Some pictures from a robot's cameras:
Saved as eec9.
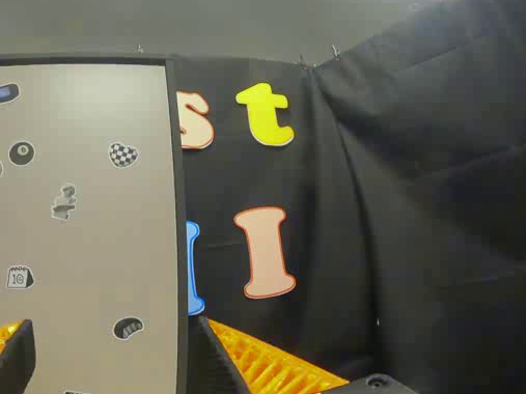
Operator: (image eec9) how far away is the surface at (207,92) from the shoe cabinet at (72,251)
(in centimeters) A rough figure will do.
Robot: 83 centimeters
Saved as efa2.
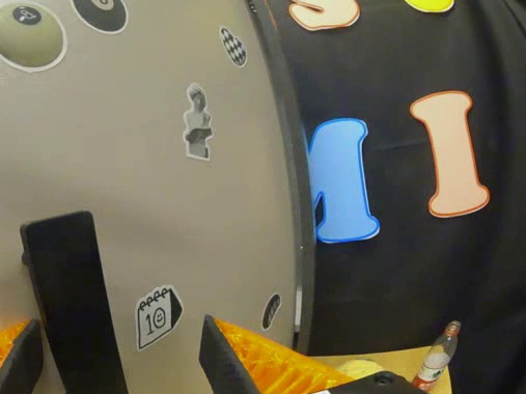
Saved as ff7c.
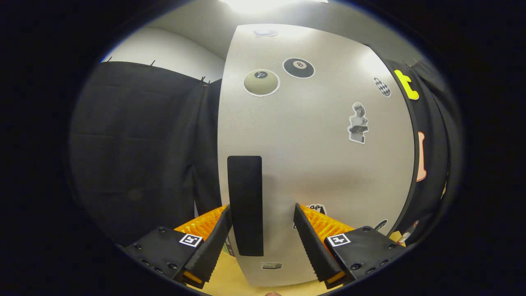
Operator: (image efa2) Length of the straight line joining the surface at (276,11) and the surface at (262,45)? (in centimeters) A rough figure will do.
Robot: 50 centimeters
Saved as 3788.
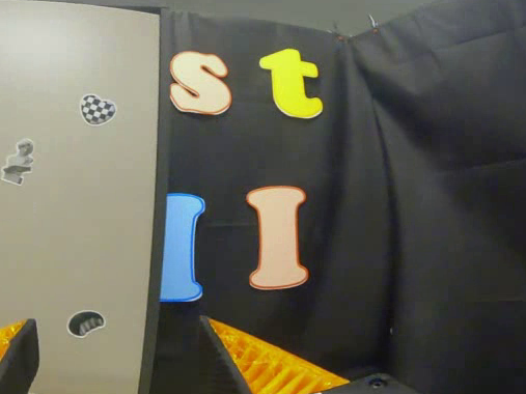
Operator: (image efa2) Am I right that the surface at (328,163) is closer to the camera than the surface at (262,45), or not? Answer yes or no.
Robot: No
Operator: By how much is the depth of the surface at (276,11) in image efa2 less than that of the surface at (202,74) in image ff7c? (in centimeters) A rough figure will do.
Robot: 59 centimeters
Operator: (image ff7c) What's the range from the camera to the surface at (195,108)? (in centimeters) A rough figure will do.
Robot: 94 centimeters
